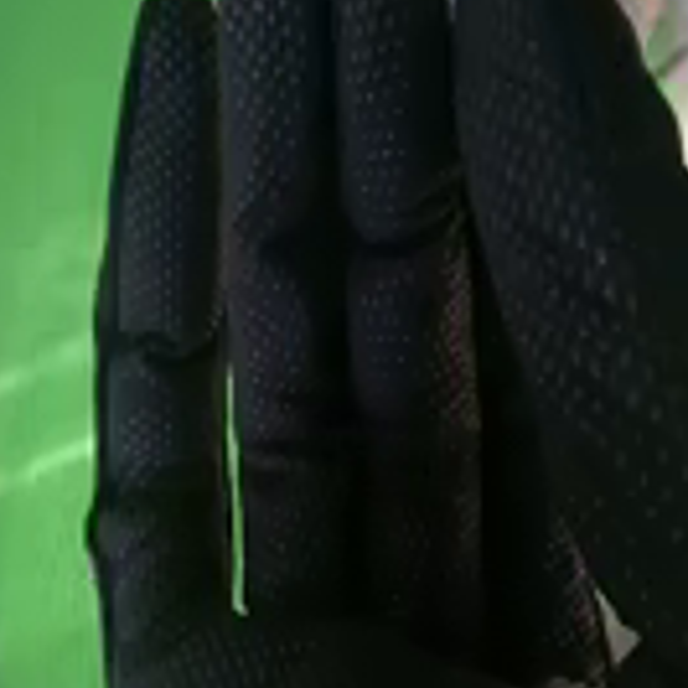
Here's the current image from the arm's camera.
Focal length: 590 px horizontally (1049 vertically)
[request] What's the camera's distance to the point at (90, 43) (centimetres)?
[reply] Roughly 108.4 cm from the viewpoint.
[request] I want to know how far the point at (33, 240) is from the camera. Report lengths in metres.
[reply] The camera is 1.102 m from the point at (33, 240).
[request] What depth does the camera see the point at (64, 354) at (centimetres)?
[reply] It's 114.8 cm away.
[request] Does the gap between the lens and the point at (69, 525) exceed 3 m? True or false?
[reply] false
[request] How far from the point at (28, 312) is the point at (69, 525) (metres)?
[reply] About 0.251 m apart.
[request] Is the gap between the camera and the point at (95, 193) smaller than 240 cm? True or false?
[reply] true
